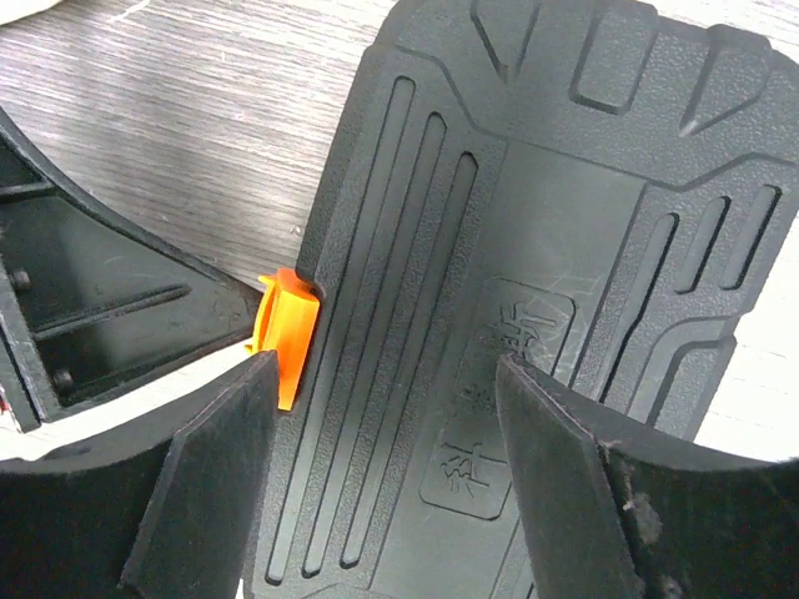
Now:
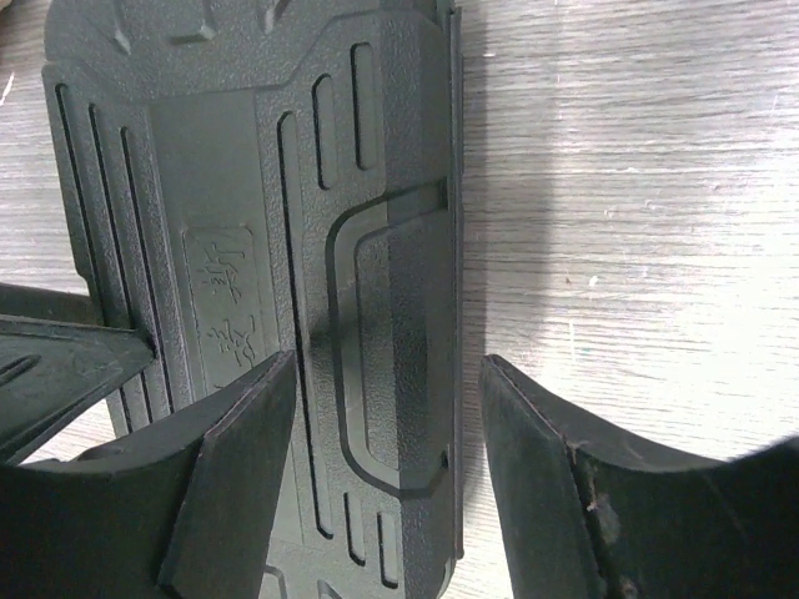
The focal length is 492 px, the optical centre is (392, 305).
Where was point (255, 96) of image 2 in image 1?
[643, 186]
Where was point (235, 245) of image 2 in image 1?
[551, 312]
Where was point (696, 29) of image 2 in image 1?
out of view
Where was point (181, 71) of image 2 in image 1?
[570, 129]
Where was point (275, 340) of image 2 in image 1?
hidden
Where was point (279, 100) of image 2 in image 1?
[668, 199]
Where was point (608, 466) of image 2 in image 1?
on the gripper
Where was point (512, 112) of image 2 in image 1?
hidden
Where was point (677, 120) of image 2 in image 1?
out of view
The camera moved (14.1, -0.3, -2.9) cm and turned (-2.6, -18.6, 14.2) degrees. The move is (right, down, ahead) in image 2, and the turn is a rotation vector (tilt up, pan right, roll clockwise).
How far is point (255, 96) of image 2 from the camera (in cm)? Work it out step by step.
Match in image 1: (643, 186)
Lens distortion: small
With the camera's turn undone = (643, 186) rotated by (2.6, 18.6, -14.2) degrees = (844, 30)
Parallax in x = 844 - 255 = 589 px
Pixels from centre = 844 - 392 = 452 px
Depth = (focal length * move right - pixels from centre * move ahead) / parallax = (492 * 14.1 - 452 * (-2.9)) / 589 = (6937.2 - (-1310.8)) / 589 = 8248 / 589 = 14.0 cm
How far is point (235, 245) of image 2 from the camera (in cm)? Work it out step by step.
Match in image 1: (551, 312)
Lens distortion: small
With the camera's turn undone = (551, 312) rotated by (2.6, 18.6, -14.2) degrees = (748, 220)
Parallax in x = 748 - 235 = 513 px
Pixels from centre = 748 - 392 = 356 px
Depth = (focal length * move right - pixels from centre * move ahead) / parallax = (492 * 14.1 - 356 * (-2.9)) / 513 = (6937.2 - (-1032.4)) / 513 = 7969.6 / 513 = 15.5 cm
